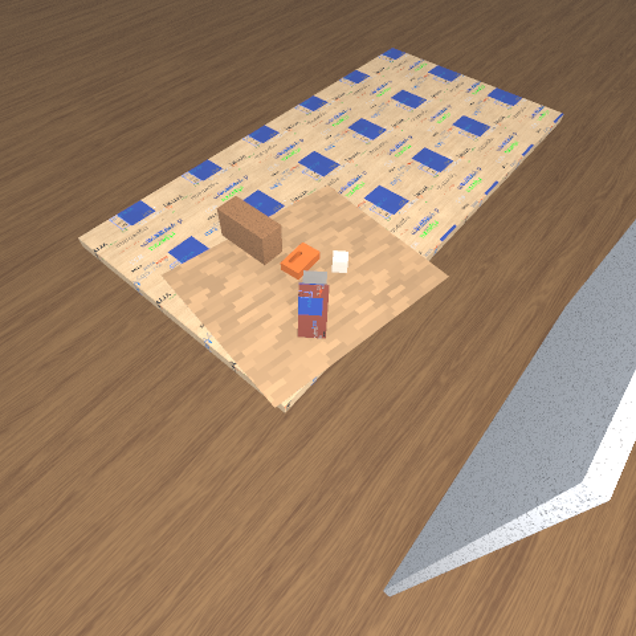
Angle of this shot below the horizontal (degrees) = 55 deg
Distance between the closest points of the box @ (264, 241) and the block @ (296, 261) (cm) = 3 centimetres
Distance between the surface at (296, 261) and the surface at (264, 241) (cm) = 8 centimetres
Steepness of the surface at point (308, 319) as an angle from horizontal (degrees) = 74 deg
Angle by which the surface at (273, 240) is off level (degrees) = 89 deg
